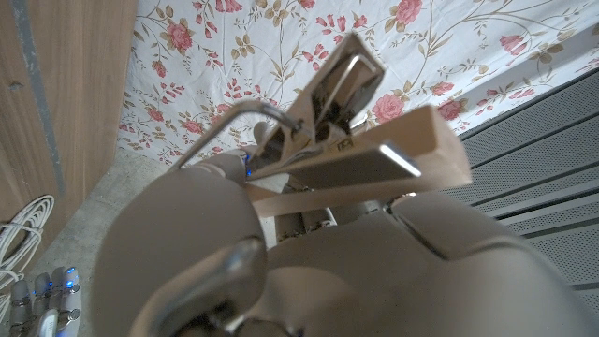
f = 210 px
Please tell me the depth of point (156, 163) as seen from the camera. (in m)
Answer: 0.911 m
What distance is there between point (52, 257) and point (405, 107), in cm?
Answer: 114.1 cm
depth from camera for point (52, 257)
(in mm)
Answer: 652 mm
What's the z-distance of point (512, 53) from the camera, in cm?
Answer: 43.8 cm
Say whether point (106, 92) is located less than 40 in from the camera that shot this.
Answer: Yes
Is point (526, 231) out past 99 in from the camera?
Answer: No
